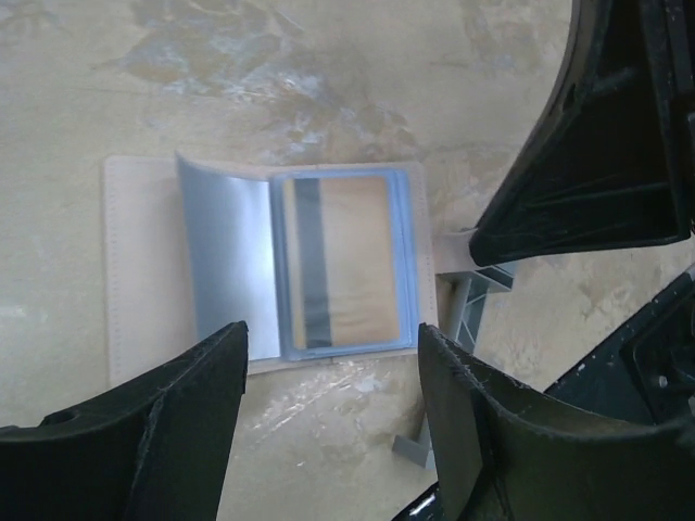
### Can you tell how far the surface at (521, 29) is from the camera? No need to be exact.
That's 33 centimeters.

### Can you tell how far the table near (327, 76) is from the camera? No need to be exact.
That's 24 centimeters.

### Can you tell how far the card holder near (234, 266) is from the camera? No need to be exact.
That's 20 centimeters.

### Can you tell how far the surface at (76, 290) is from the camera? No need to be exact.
That's 18 centimeters.

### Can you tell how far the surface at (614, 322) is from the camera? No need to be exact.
That's 34 centimeters.

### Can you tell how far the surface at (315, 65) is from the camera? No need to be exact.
That's 24 centimeters.

